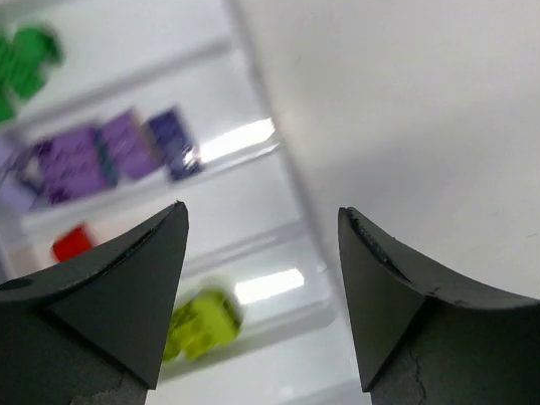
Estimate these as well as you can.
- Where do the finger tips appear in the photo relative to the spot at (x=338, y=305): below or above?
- The finger tips appear above the spot at (x=338, y=305) in the photo.
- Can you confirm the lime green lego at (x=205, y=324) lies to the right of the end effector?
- No
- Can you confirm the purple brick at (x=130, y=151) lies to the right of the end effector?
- No
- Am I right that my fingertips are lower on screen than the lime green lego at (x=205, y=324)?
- No.
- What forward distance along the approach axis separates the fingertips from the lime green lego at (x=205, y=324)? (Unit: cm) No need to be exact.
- Around 3 centimeters to go.
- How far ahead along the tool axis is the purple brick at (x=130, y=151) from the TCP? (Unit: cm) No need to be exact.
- It's 15 centimeters.
